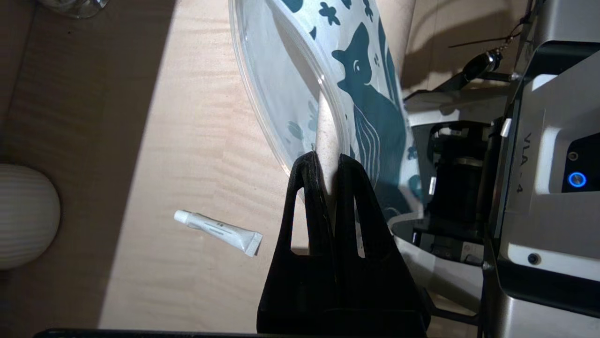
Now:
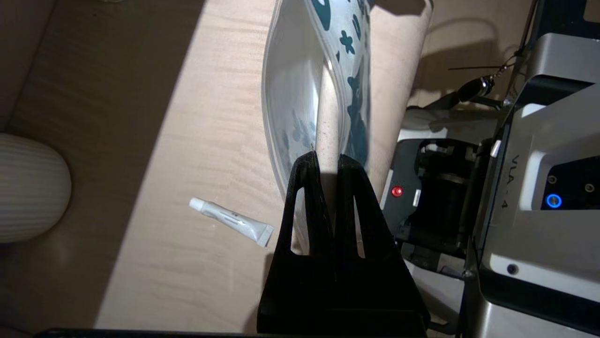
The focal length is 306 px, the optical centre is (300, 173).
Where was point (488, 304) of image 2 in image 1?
[509, 298]
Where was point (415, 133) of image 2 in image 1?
[425, 118]
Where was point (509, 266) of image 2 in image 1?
[530, 256]
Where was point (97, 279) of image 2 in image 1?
[92, 299]
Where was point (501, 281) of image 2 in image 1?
[521, 273]
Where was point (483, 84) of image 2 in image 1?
[490, 59]
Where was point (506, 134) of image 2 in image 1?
[516, 111]
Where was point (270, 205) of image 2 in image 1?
[257, 212]
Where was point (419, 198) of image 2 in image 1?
[435, 186]
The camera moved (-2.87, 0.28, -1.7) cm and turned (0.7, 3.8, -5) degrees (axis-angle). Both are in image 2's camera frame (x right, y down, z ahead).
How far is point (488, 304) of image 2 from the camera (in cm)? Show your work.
Same point in image 1: (509, 298)
Lens distortion: small
Without the rotation = (509, 298) rotated by (-0.7, -3.8, 5) degrees = (470, 314)
Parallax in x = 470 - 488 = -18 px
Pixels from centre = 470 - 300 = 170 px
Depth = (focal length × move right - pixels from centre × move ahead) / parallax = (306 × (-2.87) - 170 × (-1.7)) / (-18) = (-878.22 - (-289)) / (-18) = -589.22 / (-18) = 32.7 cm
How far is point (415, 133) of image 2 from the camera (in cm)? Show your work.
Same point in image 1: (425, 118)
Lens distortion: small
Without the rotation = (425, 118) rotated by (-0.7, -3.8, 5) degrees = (406, 133)
Parallax in x = 406 - 415 = -9 px, too small to triangulate
Depth by eye ≈ 75.9 cm
